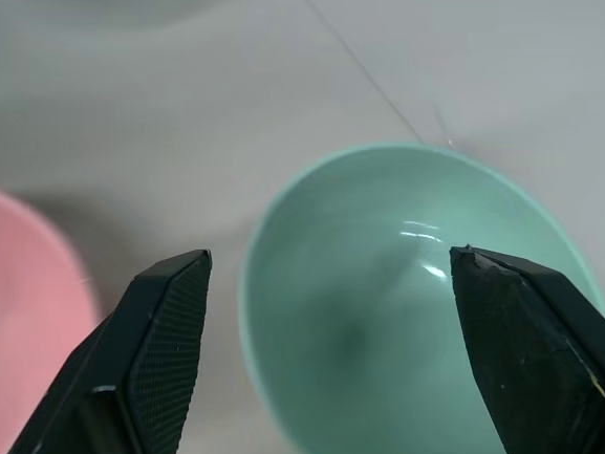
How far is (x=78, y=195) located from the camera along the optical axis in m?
0.195

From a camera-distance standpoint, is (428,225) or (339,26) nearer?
(428,225)

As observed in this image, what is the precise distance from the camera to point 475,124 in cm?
27.3

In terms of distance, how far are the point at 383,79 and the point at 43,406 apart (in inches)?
10.58

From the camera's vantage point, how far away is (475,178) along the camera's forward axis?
6.70 inches

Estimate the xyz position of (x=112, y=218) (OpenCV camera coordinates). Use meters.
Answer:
(-0.090, -0.004, 0.194)

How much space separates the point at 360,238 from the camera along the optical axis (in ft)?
0.582

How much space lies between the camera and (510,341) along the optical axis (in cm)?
7.4

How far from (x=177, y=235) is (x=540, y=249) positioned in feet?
0.521

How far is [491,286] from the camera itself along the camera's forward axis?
81 mm

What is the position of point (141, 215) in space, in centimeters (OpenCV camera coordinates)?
(-7.8, -0.6, 19.9)

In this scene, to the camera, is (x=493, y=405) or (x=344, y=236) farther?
(x=344, y=236)

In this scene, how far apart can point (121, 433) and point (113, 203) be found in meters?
0.157

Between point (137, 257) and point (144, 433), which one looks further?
point (137, 257)

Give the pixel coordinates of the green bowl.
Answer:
[413,310]

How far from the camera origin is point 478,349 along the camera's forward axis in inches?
3.54

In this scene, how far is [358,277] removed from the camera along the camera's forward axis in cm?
17.4
